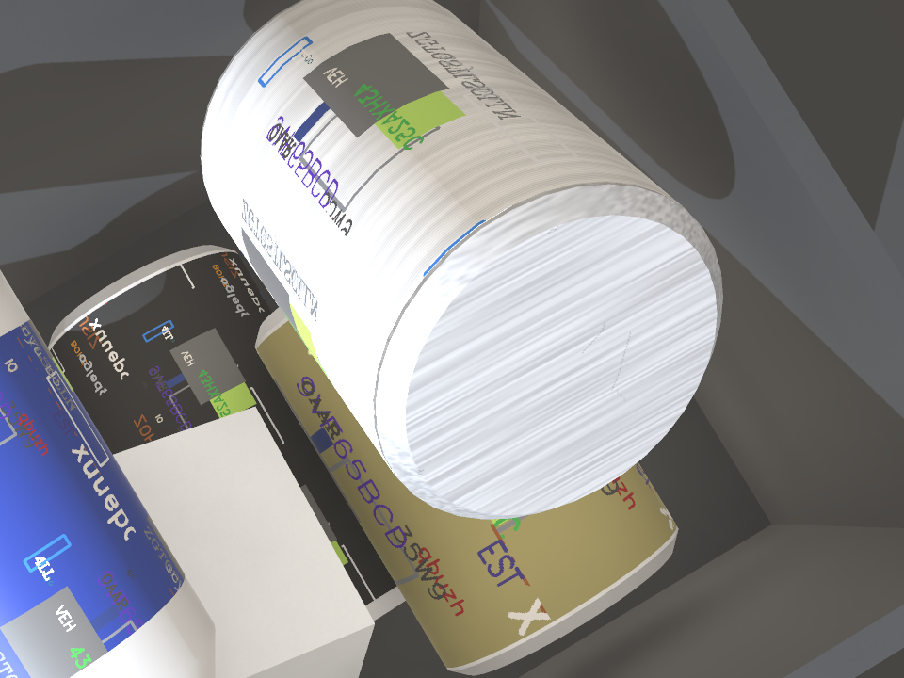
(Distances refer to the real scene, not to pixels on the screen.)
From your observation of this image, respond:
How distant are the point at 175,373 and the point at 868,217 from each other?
0.781 ft

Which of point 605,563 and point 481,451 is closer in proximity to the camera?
point 481,451

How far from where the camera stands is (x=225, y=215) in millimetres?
338

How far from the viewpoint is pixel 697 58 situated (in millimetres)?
301

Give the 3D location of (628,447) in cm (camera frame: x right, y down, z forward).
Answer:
(3.5, 2.2, 30.0)

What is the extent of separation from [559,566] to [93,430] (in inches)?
4.99

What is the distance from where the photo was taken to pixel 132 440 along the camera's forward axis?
0.435 meters

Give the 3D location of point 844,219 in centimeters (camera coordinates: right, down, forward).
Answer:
(7.3, -2.2, 28.3)

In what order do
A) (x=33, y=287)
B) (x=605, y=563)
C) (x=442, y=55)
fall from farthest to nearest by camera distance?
(x=33, y=287) > (x=605, y=563) > (x=442, y=55)

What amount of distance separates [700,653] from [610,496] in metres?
0.057

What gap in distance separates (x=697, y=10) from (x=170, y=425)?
0.209 meters

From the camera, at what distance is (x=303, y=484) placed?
432 mm

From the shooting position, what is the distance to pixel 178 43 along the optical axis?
1.201ft

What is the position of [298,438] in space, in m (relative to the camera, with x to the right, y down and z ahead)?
(-0.044, 0.029, 0.437)

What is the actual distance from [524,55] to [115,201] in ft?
0.425

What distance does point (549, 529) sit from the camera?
38.0cm

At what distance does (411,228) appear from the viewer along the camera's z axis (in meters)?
0.269

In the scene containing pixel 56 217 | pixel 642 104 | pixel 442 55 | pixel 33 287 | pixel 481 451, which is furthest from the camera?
pixel 33 287

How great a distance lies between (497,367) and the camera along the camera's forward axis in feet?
0.895

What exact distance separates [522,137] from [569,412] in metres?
0.053

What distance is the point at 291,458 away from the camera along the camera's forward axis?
1.421 feet

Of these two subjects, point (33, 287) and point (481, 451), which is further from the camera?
point (33, 287)

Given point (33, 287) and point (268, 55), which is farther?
point (33, 287)
